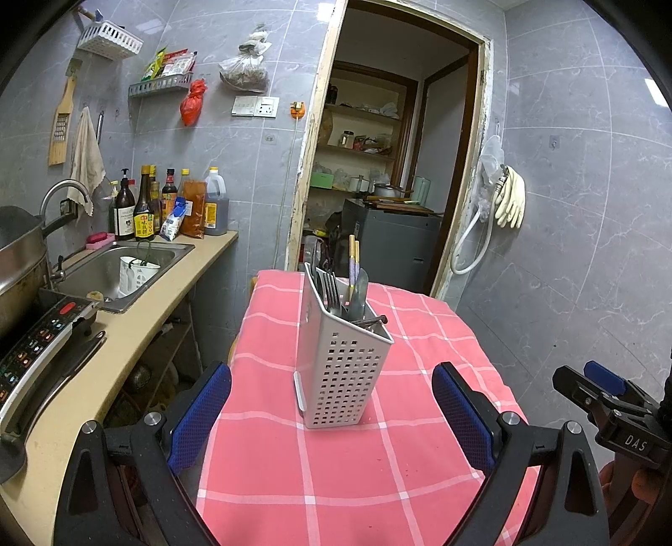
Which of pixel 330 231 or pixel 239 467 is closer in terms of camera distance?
pixel 239 467

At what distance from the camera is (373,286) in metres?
0.66

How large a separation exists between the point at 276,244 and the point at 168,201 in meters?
0.48

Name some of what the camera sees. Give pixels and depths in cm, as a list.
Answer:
- white caddy [342,357]: 23.6 cm
- pink tablecloth [378,475]: 23.3 cm

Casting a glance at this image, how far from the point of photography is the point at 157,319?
392mm

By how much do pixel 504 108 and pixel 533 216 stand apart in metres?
0.57

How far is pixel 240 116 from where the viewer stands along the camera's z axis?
758mm

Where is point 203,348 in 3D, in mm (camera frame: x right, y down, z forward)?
(-646, 281, 1172)

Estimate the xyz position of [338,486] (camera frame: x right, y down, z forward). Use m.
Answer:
(0.007, 0.201, 0.213)

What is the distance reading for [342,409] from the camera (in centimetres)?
27.4

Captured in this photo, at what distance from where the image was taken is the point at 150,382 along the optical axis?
645mm

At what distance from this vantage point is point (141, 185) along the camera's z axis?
64.1 centimetres

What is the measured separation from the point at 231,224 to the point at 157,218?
0.30 meters

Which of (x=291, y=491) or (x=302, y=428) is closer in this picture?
(x=291, y=491)

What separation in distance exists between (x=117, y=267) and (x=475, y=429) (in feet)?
3.19

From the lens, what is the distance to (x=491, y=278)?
96.8 centimetres

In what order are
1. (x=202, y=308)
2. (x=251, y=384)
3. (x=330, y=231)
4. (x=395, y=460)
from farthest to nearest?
(x=330, y=231) → (x=202, y=308) → (x=251, y=384) → (x=395, y=460)

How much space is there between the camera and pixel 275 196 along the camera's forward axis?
926 millimetres
